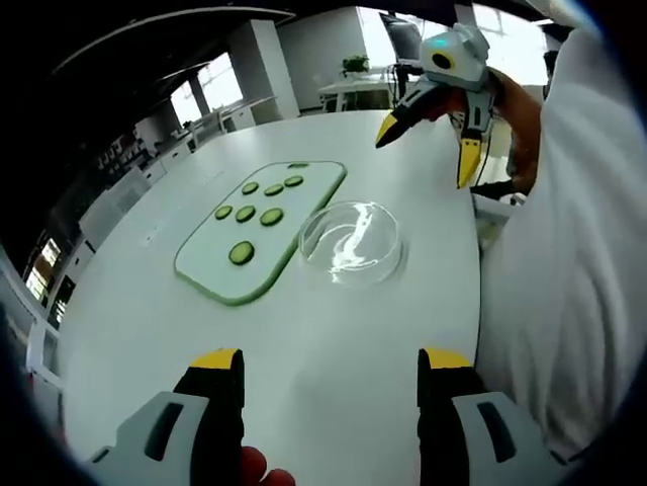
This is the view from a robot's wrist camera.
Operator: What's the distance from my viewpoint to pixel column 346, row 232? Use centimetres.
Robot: 24.2 cm or so.
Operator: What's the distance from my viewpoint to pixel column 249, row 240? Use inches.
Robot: Its depth is about 10.2 in.
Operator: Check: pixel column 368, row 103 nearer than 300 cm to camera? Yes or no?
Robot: Yes
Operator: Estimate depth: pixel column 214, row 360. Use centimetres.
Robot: 8.2 cm from the camera.
